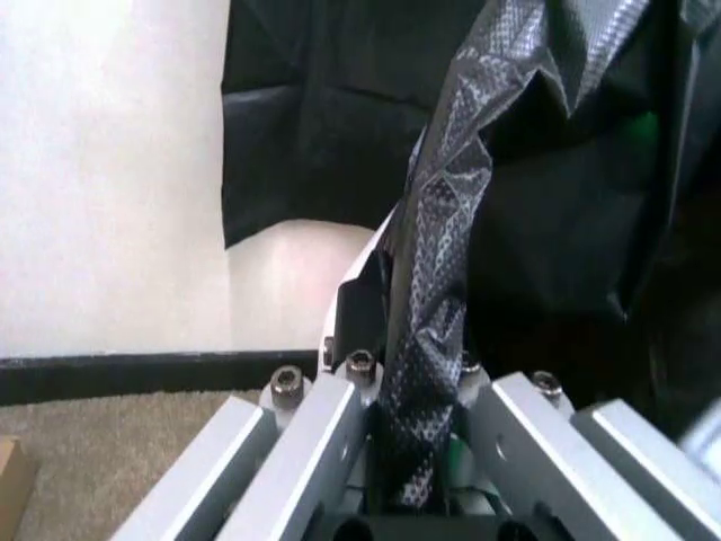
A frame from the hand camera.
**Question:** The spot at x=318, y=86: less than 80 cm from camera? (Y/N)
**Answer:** Y

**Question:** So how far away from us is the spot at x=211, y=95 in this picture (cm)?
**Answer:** 34.2 cm

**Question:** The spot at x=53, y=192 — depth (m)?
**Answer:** 0.342 m

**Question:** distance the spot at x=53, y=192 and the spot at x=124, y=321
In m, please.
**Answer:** 0.131 m

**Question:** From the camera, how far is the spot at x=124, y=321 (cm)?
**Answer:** 42.5 cm

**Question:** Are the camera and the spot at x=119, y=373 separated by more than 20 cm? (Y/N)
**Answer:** Y

